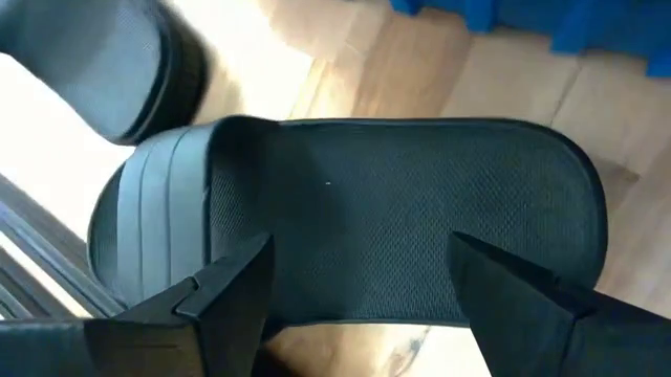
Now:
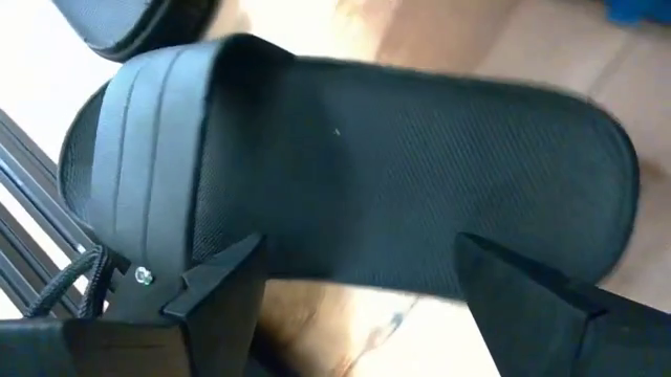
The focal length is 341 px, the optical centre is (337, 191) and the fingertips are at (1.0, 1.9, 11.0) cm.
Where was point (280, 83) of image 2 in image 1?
[271, 146]
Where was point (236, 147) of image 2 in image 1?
[240, 206]
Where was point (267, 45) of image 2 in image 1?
[251, 122]
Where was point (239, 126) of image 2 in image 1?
[241, 189]
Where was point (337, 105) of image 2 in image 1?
[324, 158]
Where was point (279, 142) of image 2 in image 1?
[277, 200]
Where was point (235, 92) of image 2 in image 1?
[231, 162]
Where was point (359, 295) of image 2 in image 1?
[374, 330]
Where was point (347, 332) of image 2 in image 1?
[370, 363]
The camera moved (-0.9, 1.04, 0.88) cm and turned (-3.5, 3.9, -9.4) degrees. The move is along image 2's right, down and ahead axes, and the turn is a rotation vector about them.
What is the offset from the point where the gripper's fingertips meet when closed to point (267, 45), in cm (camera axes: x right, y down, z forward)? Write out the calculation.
Same point in image 1: (251, 122)
Lens distortion: small
Without the rotation = (251, 122) rotated by (3.5, -3.9, 9.4) degrees = (239, 83)
Parallax in y = 83 - 45 = 38 px
Pixels from centre = 83 - 191 = -108 px
Depth = (focal length * move down - pixels from centre * move ahead) / parallax = (341 * 1.04 - (-108) * 0.88) / 38 = (354.64 - (-95.04)) / 38 = 449.68 / 38 = 11.8 cm
Right of the camera = (x - centre x) * depth / focal length = (267 - 337) * 11.8 / 341 = -2.4 cm
Down from the camera = (y - centre y) * depth / focal length = (45 - 191) * 11.8 / 341 = -5.1 cm
From the fingertips = (right, down, depth) - fingertips = (-2.4, -5.1, 11.8) - (1.0, 1.9, 11.0) = (-3.4, -7.0, 0.8) cm
Between the fingers? no
